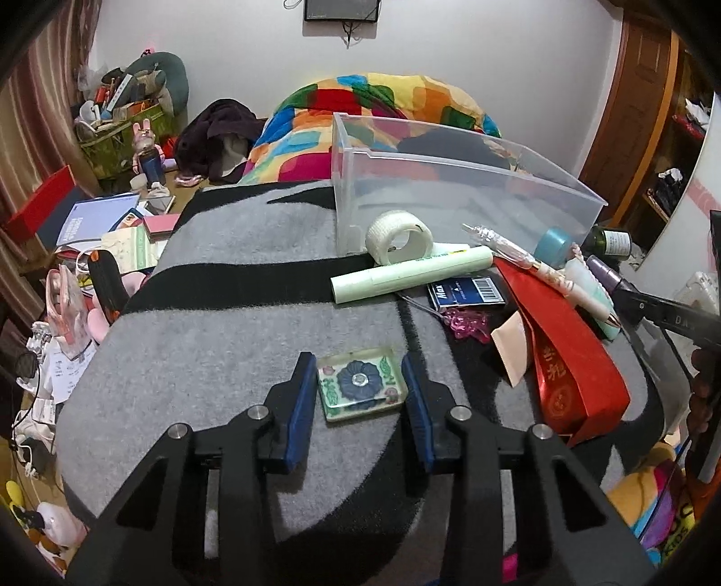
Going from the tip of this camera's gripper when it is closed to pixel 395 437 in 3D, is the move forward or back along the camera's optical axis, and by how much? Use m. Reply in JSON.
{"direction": "back", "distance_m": 0.026}

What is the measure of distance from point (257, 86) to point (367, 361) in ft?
5.93

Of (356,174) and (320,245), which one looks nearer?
(356,174)

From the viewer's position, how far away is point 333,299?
161mm

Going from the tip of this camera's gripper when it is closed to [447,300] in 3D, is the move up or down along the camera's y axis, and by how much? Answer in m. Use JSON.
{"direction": "up", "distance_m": 0.029}

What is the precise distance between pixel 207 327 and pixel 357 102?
81.0 centimetres

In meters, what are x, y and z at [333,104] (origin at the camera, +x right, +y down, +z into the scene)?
(-0.080, -0.543, 0.672)

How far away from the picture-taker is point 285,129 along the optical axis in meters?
0.65

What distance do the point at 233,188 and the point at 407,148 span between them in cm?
20.1

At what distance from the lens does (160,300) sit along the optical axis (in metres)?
0.14

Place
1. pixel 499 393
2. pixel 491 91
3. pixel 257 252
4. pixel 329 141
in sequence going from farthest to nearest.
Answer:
pixel 491 91 → pixel 329 141 → pixel 257 252 → pixel 499 393

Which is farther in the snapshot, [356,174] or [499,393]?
[356,174]

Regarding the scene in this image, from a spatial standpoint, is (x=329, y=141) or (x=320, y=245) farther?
(x=329, y=141)

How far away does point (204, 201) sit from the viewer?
0.799 feet

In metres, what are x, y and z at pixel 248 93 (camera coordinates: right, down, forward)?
(-0.686, -1.208, 1.271)

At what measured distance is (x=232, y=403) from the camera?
108 millimetres

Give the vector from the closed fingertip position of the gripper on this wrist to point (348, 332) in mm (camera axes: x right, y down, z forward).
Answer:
(-6, -13, 14)

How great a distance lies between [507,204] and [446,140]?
0.15 meters

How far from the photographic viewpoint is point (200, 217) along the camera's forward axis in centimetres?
22.8

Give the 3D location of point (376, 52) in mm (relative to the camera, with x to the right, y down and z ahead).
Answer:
(92, -1396, 1177)

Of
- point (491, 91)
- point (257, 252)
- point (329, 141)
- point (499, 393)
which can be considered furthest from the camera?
point (491, 91)

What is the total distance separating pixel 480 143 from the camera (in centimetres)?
28.7

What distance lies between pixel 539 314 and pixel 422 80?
94.7cm

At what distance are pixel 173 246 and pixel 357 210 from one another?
0.531ft

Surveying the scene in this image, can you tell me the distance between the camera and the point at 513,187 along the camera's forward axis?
168 mm

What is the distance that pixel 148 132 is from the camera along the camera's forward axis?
0.68 meters

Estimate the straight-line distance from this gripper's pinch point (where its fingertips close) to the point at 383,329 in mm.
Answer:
25
